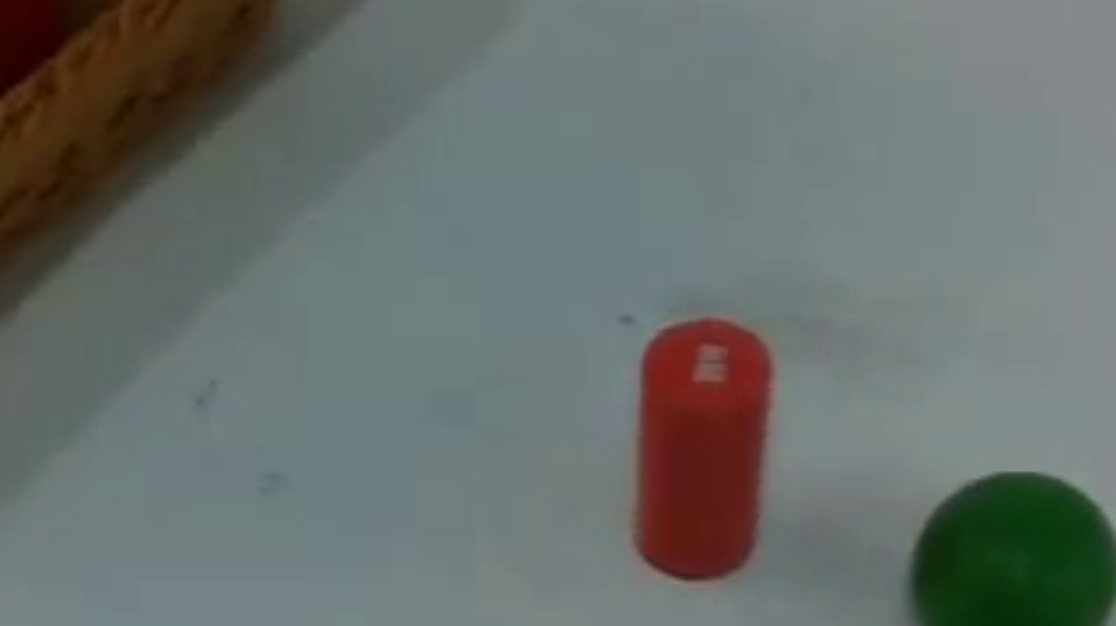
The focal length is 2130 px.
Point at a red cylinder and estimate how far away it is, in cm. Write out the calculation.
Pixel: (708, 375)
Endpoints: (638, 446), (763, 452)
Apparent span = √((763 − 638)² + (452 − 446)²) = 125 px
Real span ≈ 2.8 cm
Depth = focal length × real span ÷ apparent span = 2130 × 2.8 ÷ 125 = 47.7 cm
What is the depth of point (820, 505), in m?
0.514
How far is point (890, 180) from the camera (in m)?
0.589
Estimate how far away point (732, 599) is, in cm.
49.6
